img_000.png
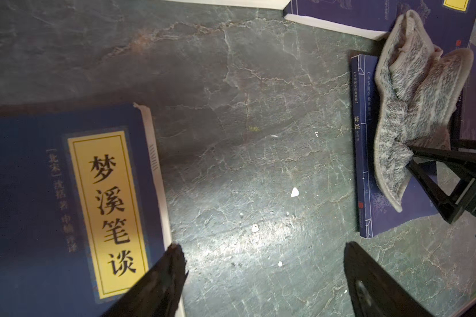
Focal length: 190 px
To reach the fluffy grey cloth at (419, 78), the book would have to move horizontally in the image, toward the right.
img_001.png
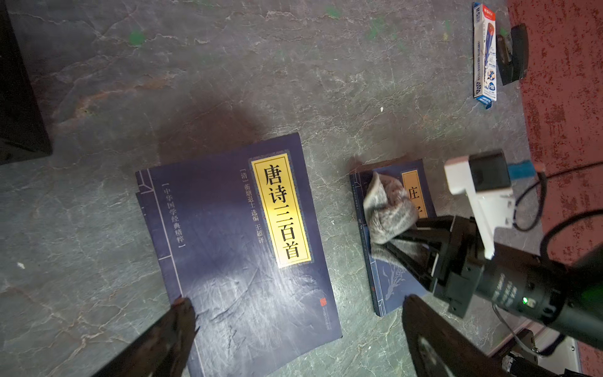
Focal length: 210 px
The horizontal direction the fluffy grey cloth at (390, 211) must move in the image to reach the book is left.
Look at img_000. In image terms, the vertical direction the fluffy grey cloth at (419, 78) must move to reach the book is down.
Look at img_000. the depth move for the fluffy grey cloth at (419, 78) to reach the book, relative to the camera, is closer
